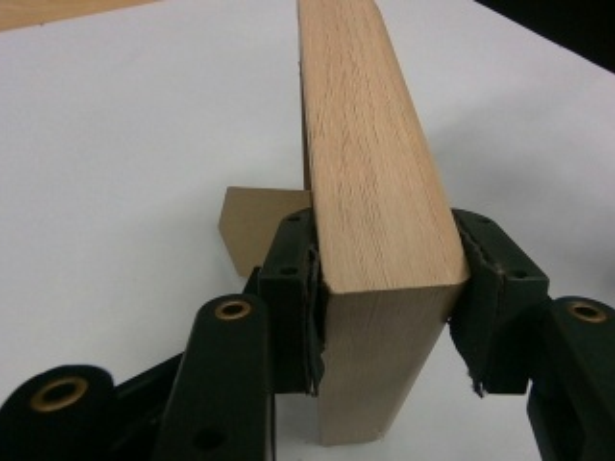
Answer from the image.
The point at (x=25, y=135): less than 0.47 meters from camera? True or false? true
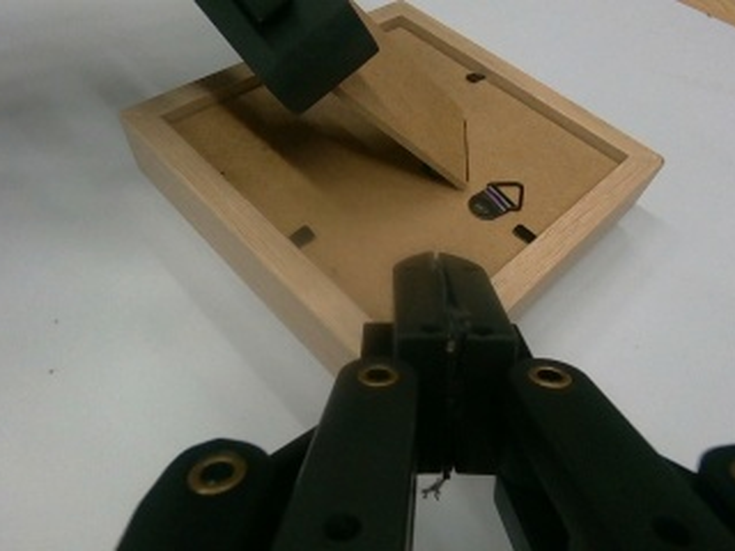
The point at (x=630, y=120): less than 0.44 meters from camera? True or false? true
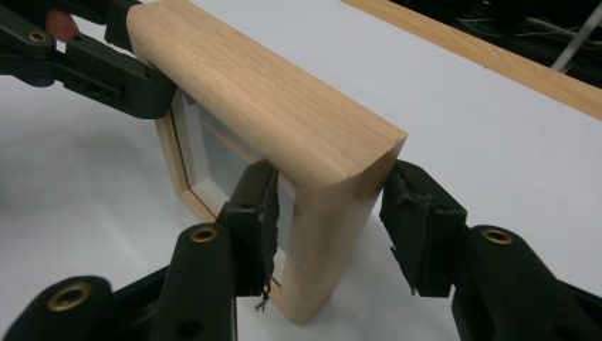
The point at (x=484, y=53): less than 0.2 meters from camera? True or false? false
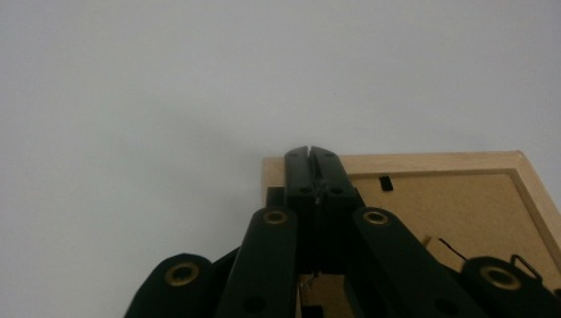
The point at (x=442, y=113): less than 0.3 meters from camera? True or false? true
